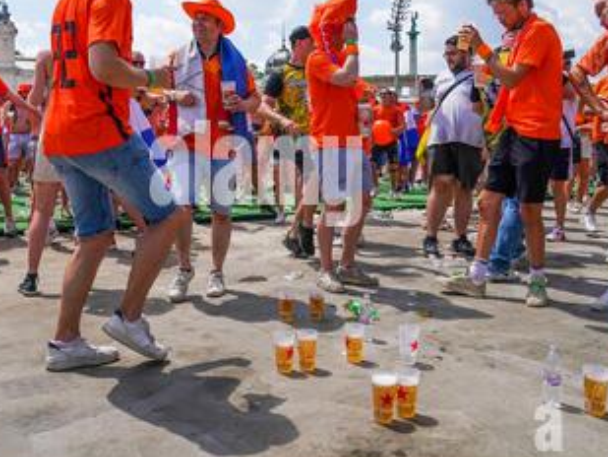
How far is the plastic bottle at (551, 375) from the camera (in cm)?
291.6
